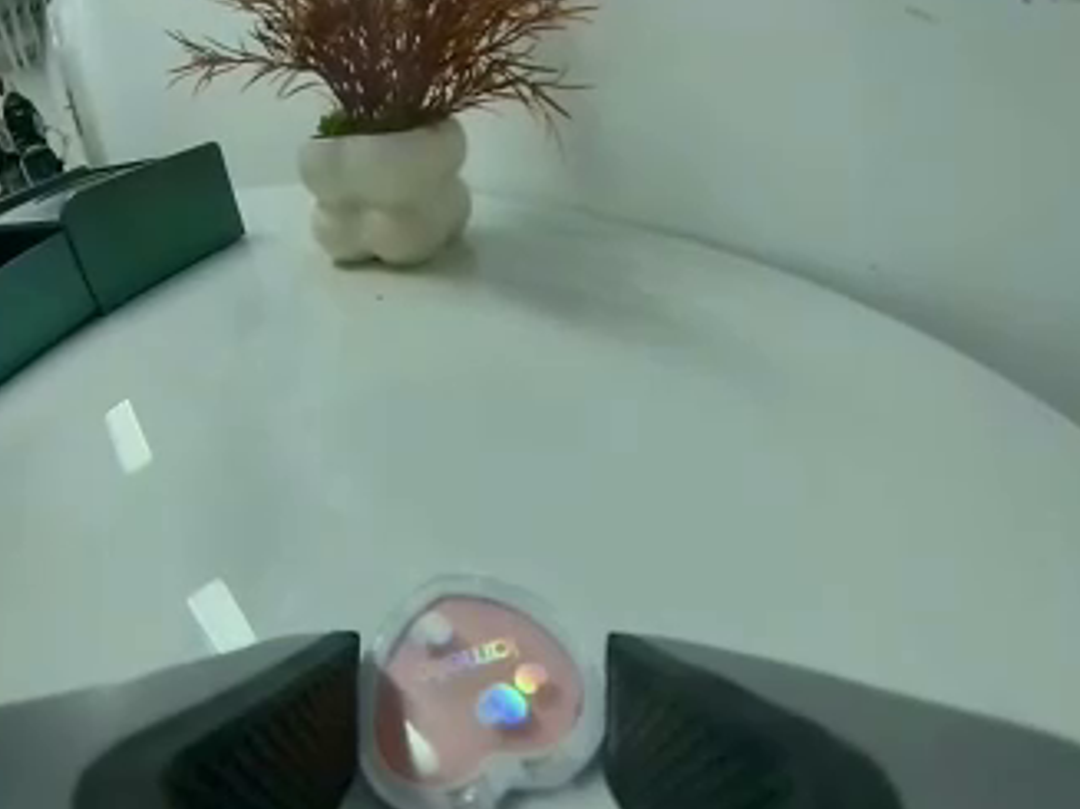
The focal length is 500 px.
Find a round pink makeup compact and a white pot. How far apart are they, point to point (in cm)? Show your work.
Round pink makeup compact: pixel (483, 701), depth ≈ 9.6 cm
White pot: pixel (394, 203), depth ≈ 27.2 cm
Gap in the image plane ≈ 18.0 cm
Depth gap = 27.2 − 9.6 = 17.6 cm
Distance = √(gap in the image plane² + depth gap²) = √(18.0² + 17.6²) = 25.2 cm
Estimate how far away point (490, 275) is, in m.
0.279
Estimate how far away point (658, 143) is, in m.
0.295
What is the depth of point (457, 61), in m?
0.235
